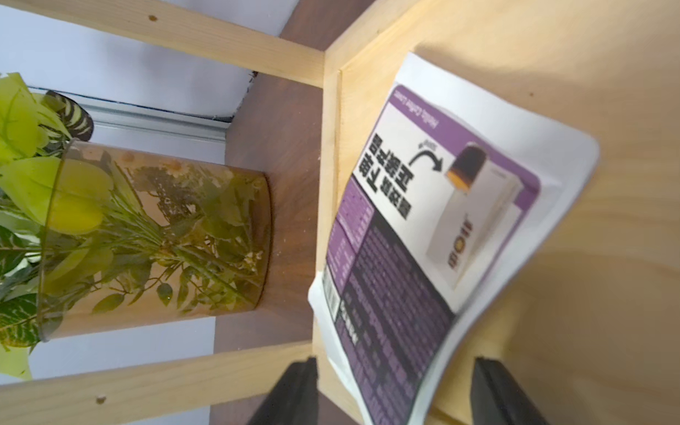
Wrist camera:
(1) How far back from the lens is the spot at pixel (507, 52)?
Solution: approx. 10.0 centimetres
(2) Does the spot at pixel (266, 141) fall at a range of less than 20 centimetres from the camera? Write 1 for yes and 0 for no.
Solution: 0
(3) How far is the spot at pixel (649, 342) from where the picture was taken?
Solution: approx. 7.5 centimetres
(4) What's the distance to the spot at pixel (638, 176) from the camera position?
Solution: approx. 7.6 centimetres
